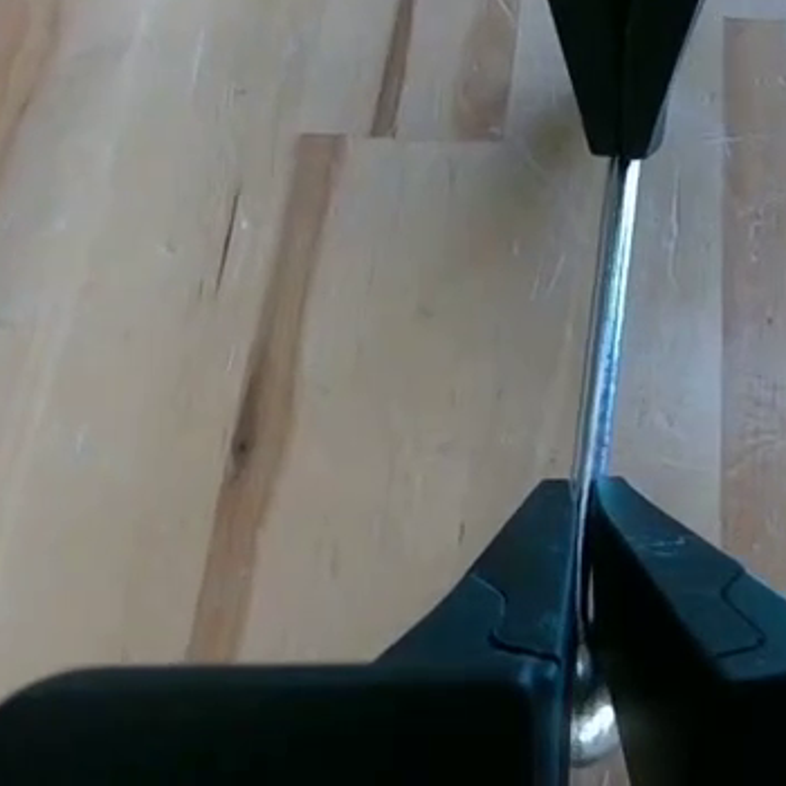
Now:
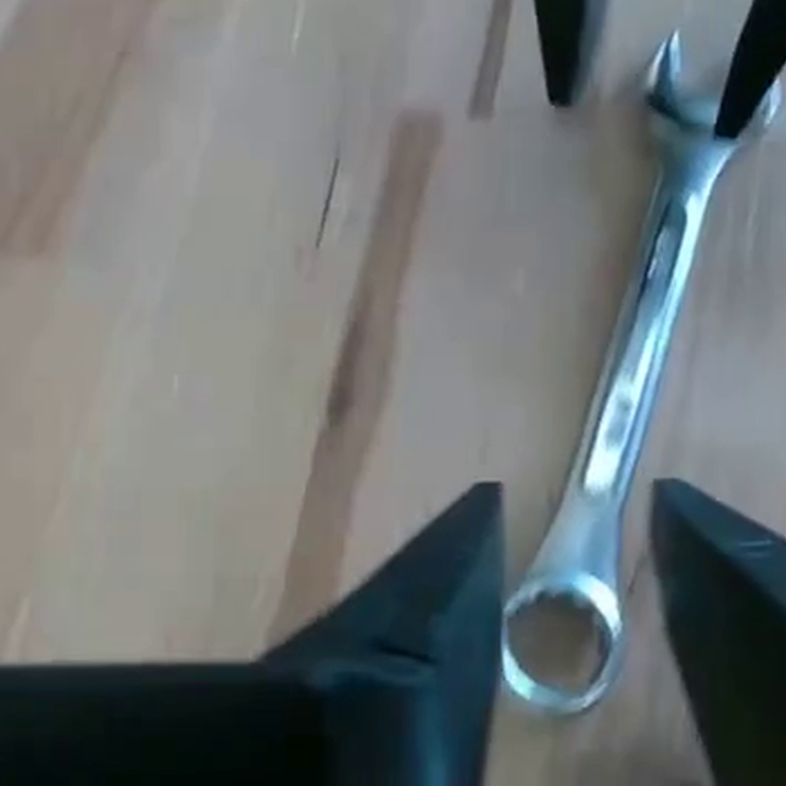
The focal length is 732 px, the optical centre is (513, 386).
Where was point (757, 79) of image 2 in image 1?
moved
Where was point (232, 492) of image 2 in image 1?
[136, 550]
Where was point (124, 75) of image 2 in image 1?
[24, 126]
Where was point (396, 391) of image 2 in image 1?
[300, 432]
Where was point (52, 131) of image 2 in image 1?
out of view
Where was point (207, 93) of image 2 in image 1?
[106, 137]
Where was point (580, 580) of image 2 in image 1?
hidden
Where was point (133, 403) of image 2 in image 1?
[36, 463]
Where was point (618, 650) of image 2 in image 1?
hidden
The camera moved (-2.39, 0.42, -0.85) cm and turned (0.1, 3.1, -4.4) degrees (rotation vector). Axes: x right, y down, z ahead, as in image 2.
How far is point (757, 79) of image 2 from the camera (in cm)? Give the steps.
Same point in image 1: it moved, so can't triangulate
Estimated depth ≈ 10.9 cm
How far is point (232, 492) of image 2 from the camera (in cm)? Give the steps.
Same point in image 1: (136, 550)
Lens distortion: small
With the camera's turn undone = (136, 550) rotated by (-0.1, -3.1, 4.4) degrees = (72, 525)
Disparity in x = 72 − 232 = -160 px
Pixels from centre = 72 − 513 = -441 px
Depth = (focal length × move right − pixels from centre × move ahead) / disparity = (732 × (-2.39) − (-441) × (-0.85)) / (-160) = (-1749.48 − 374.85) / (-160) = -2124.33 / (-160) = 13.3 cm
